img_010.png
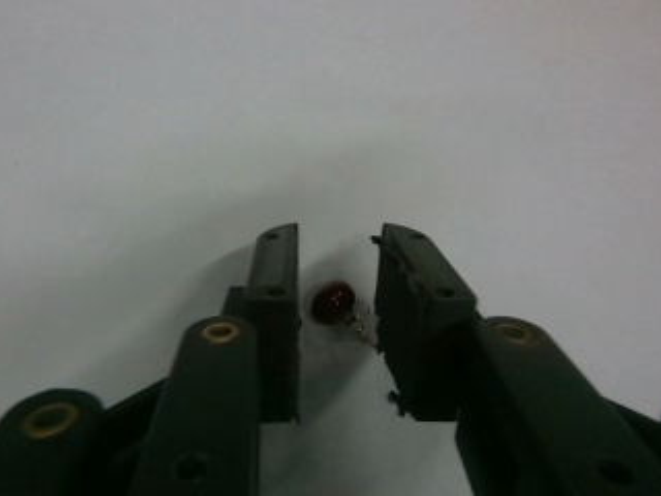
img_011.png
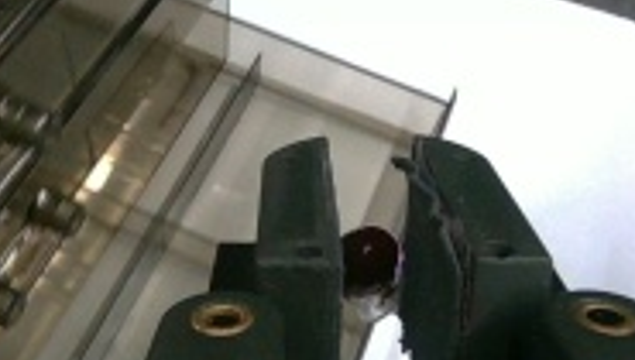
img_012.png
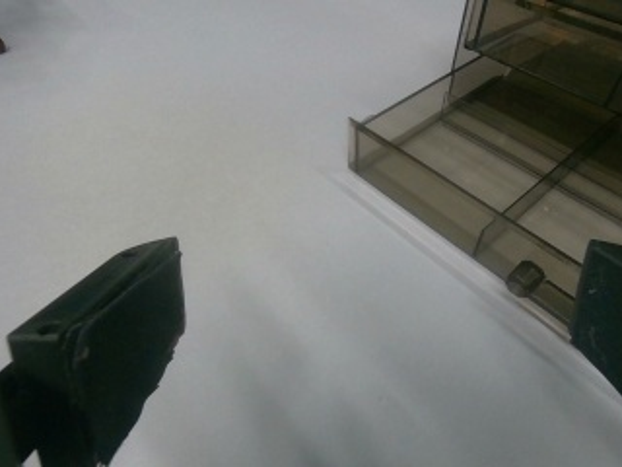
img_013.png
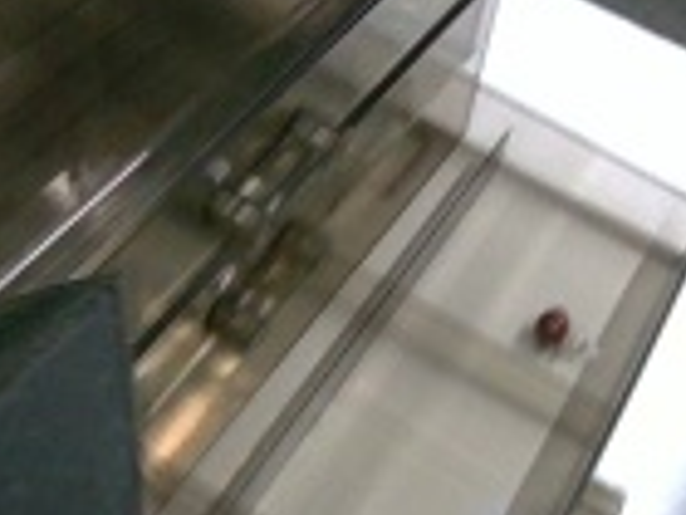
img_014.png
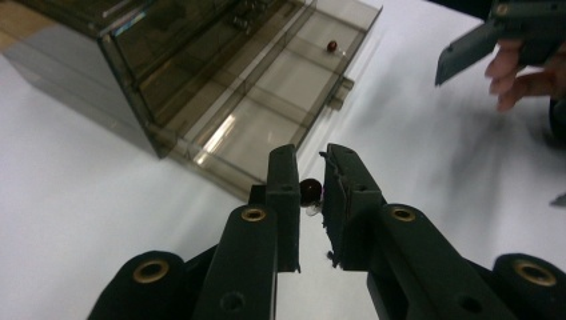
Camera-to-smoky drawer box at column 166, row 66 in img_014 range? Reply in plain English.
The smoky drawer box at column 166, row 66 in img_014 sits 17.0 centimetres from the camera.
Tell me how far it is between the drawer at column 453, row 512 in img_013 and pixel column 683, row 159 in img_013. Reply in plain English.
In the real scene, the drawer at column 453, row 512 in img_013 and pixel column 683, row 159 in img_013 are separated by 15.4 centimetres, point to point.
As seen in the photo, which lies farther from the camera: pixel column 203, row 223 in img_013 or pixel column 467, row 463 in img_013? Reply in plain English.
As for pixel column 203, row 223 in img_013 and pixel column 467, row 463 in img_013, the farther away is pixel column 467, row 463 in img_013.
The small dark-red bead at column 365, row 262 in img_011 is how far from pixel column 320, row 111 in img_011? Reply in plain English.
The distance from pixel column 320, row 111 in img_011 to the small dark-red bead at column 365, row 262 in img_011 is 17.1 centimetres.
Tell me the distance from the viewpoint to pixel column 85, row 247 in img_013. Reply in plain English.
From the lens, pixel column 85, row 247 in img_013 is about 17.3 centimetres away.
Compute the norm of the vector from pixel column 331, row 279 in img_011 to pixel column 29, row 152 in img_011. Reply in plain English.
The estimated distance from pixel column 29, row 152 in img_011 to pixel column 331, row 279 in img_011 is 8.9 centimetres.
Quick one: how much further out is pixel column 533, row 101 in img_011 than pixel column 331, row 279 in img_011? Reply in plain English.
Pixel column 533, row 101 in img_011 sits deeper in the scene than pixel column 331, row 279 in img_011, by 19.9 centimetres.
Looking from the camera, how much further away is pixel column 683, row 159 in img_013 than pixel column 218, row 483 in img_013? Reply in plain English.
Relative to the camera, pixel column 683, row 159 in img_013 is deeper than pixel column 218, row 483 in img_013 by 8.5 centimetres.
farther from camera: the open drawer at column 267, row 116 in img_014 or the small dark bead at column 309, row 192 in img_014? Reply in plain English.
Of the open drawer at column 267, row 116 in img_014 and the small dark bead at column 309, row 192 in img_014, the camera is farther from the open drawer.
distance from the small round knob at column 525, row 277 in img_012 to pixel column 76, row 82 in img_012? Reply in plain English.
distance from the small round knob at column 525, row 277 in img_012 to pixel column 76, row 82 in img_012 is roughly 29.4 centimetres
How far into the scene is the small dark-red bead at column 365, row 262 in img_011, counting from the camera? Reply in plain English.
From the lens, the small dark-red bead at column 365, row 262 in img_011 is about 9.8 centimetres away.
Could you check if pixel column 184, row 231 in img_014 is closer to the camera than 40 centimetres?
yes
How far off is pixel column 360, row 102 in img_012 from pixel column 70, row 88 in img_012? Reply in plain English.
Pixel column 70, row 88 in img_012 and pixel column 360, row 102 in img_012 sit about 18.9 centimetres from each other.
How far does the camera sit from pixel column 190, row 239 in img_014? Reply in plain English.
By my estimate, pixel column 190, row 239 in img_014 is 18.4 centimetres from the camera.
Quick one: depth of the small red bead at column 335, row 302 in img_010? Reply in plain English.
The z-distance from the camera to the small red bead at column 335, row 302 in img_010 is 11.4 centimetres.
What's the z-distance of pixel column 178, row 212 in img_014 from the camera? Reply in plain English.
Measured from the camera, pixel column 178, row 212 in img_014 is 19.2 centimetres away.
